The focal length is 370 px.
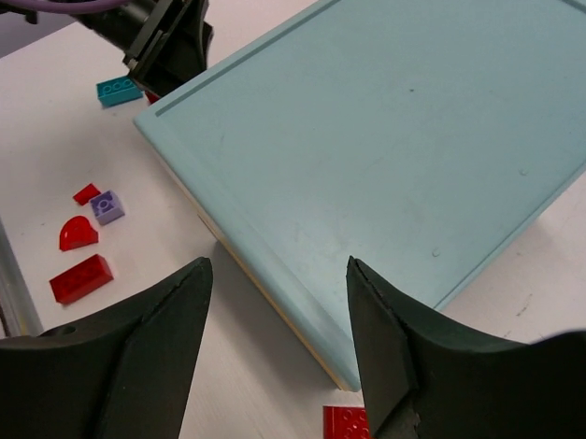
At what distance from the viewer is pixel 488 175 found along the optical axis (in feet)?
0.729

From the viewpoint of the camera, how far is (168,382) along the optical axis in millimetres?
100

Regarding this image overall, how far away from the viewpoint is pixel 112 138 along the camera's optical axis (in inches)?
21.80

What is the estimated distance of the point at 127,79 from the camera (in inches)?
22.70

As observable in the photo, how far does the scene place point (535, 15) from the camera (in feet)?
0.908

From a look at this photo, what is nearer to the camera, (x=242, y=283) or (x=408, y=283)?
(x=408, y=283)

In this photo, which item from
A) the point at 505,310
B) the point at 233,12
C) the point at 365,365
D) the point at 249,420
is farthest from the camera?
the point at 233,12

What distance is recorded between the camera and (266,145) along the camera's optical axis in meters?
0.244

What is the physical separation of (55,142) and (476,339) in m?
0.647

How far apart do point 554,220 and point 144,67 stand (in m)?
0.492

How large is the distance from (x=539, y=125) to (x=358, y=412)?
0.304 m

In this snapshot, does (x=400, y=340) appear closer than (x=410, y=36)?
Yes

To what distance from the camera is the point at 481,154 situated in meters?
0.229

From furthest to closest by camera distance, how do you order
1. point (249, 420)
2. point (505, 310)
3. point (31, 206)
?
point (31, 206)
point (505, 310)
point (249, 420)

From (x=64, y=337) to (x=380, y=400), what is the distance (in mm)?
75

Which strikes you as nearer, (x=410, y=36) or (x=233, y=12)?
(x=410, y=36)

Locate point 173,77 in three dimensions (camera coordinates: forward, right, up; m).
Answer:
(0.343, -0.112, 0.133)

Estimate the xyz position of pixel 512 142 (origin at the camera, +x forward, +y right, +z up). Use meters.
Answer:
(0.231, 0.140, 0.049)

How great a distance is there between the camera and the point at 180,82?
34.6 centimetres

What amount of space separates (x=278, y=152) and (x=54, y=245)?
401 millimetres

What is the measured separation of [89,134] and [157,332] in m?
0.567

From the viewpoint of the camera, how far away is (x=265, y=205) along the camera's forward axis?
225mm

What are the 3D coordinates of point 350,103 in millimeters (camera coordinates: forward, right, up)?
(254, 39, 80)
